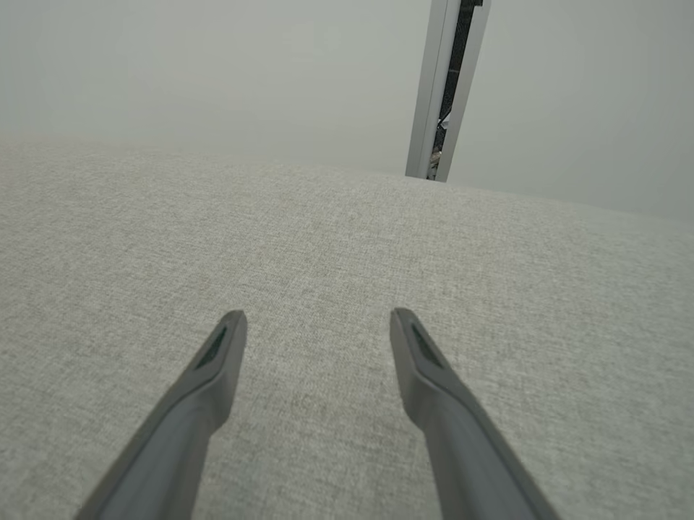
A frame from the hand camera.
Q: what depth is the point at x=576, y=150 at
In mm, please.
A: 517 mm
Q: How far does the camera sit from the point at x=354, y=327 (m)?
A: 0.141 m
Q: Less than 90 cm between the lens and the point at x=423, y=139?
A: yes
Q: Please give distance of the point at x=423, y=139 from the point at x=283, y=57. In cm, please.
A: 23.6 cm
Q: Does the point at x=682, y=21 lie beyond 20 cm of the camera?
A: yes
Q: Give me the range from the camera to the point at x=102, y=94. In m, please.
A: 0.621 m
